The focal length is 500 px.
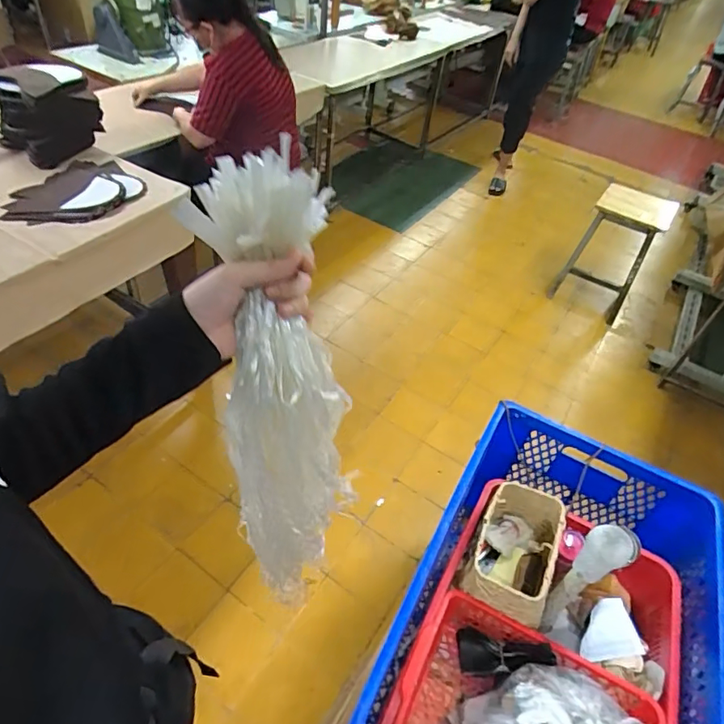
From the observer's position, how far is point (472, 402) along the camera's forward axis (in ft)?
6.407

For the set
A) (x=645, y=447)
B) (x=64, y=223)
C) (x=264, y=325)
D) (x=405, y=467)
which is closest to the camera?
(x=264, y=325)

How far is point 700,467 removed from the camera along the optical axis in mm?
1830

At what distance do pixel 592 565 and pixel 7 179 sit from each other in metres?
1.631

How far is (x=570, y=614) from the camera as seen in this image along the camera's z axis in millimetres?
1065

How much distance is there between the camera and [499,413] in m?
1.162

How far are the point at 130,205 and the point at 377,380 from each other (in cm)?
106.4

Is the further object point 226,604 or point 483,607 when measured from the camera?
point 226,604

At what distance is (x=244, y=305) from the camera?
0.408 m

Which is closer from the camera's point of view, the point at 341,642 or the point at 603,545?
the point at 603,545

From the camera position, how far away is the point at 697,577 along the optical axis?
38.43 inches

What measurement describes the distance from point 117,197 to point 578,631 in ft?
4.923

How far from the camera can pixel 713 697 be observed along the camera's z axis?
2.628 feet

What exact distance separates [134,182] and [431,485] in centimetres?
132.5

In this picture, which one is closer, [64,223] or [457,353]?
[64,223]

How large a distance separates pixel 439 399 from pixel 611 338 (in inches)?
35.36

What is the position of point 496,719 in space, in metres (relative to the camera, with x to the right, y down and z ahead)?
(0.214, 0.571, 0.812)

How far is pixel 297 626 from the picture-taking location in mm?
1387

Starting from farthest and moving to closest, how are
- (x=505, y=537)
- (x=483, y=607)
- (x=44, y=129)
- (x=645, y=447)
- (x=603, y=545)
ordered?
(x=645, y=447) > (x=44, y=129) > (x=505, y=537) > (x=483, y=607) > (x=603, y=545)

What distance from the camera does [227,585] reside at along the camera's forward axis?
1.434m

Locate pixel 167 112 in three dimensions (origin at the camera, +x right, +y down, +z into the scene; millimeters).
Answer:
(-691, -886, 1730)

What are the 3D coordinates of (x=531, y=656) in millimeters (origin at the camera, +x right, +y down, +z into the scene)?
(300, 522, 899)

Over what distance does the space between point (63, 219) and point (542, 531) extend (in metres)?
1.357
